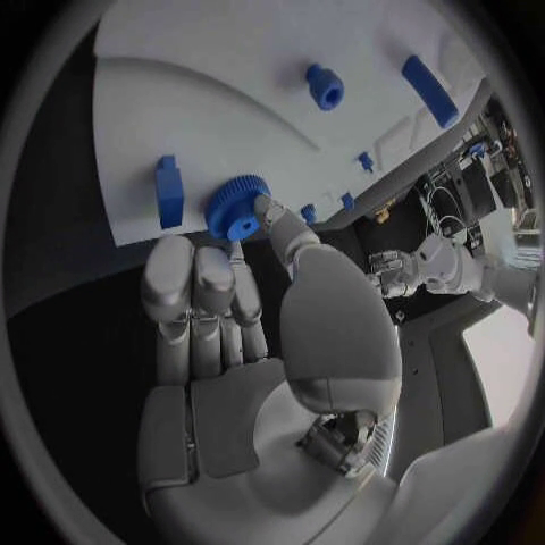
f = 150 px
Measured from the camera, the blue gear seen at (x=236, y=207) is 114 millimeters away.
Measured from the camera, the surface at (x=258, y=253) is 644 millimeters away.
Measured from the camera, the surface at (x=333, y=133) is 96 millimeters away.
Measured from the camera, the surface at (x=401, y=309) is 1954 millimeters away.
